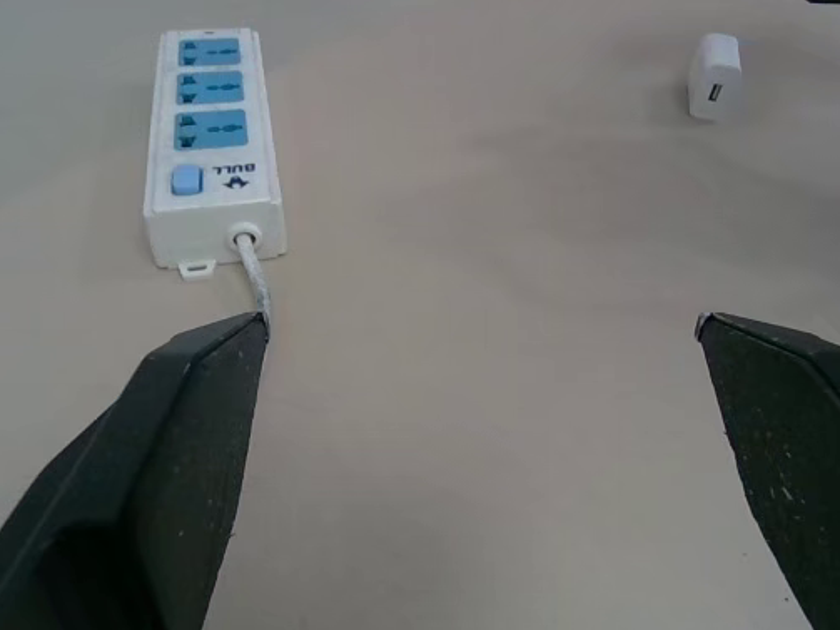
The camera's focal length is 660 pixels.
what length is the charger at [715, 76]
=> 2.1 inches
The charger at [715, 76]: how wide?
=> 1.2 inches
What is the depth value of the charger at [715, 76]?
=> 15.5 inches
